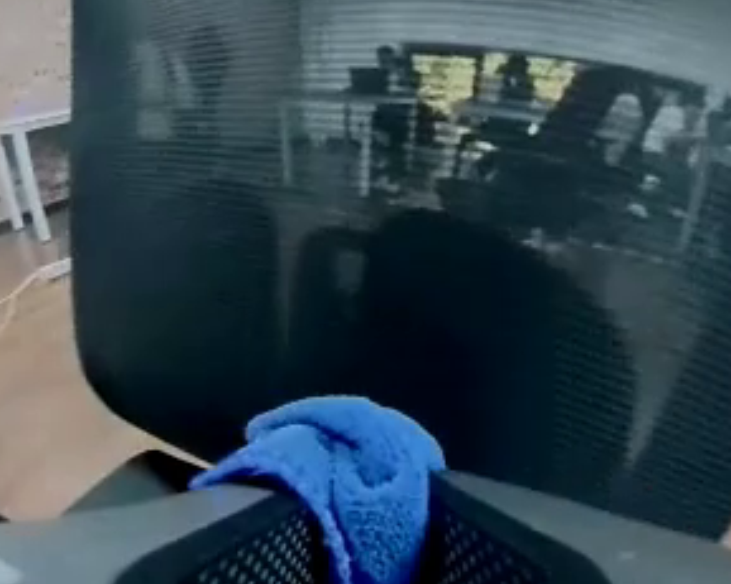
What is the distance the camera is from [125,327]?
0.887 ft

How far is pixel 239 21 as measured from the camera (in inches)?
7.34

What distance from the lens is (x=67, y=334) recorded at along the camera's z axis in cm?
127.4

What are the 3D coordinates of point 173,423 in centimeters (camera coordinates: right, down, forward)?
(-15.4, 10.6, 28.2)

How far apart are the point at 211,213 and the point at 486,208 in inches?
6.15

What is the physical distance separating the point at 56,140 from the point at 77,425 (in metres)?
2.488

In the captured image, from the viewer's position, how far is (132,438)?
94.5 cm

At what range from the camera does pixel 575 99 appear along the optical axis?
0.461ft

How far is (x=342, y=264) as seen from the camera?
0.649 feet

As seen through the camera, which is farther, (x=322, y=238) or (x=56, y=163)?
(x=56, y=163)

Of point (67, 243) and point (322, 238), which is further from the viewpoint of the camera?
point (67, 243)

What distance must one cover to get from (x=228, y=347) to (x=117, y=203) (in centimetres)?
13.2

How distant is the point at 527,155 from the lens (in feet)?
0.506

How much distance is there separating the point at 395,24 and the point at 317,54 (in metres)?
0.043

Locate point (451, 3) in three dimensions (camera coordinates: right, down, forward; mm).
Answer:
(39, -132, 148)

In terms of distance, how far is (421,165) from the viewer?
172 millimetres

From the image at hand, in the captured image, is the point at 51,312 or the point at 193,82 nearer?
the point at 193,82
